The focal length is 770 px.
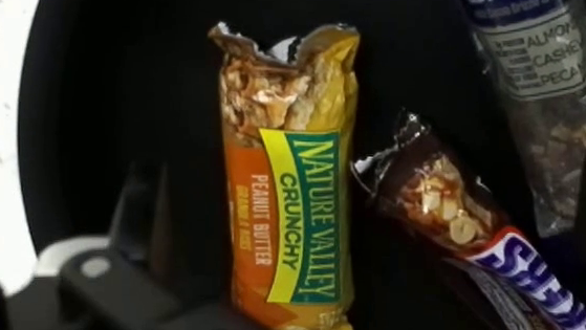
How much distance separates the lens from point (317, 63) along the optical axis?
9.05 inches

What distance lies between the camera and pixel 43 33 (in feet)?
0.643

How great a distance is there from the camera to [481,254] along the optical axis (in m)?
0.235

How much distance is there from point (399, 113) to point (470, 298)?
71 mm

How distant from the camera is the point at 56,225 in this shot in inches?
9.01

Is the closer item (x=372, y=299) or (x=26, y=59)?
(x=26, y=59)

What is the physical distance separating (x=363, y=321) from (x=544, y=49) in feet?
0.421

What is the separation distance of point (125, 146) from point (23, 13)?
0.201ft

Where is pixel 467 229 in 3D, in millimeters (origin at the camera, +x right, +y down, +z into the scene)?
(51, 19, 234)

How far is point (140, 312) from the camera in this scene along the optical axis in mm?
100

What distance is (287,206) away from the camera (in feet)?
0.811

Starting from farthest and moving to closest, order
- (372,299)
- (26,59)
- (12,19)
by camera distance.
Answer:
(372,299) → (12,19) → (26,59)

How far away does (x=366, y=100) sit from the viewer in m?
0.249

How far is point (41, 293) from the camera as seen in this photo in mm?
112

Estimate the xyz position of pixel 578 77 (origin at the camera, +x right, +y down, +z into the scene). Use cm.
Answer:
(7.8, -2.5, 21.6)

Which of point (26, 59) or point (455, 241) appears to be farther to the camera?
point (455, 241)

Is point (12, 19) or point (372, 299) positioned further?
point (372, 299)

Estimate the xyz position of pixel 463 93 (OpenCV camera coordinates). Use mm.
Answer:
(54, -23, 249)

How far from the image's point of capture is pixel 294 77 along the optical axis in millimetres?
231

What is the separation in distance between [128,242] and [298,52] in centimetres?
11.7

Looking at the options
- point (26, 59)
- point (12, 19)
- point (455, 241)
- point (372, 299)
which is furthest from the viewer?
point (372, 299)

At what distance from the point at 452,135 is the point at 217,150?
0.079 metres

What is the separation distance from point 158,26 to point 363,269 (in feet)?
0.377
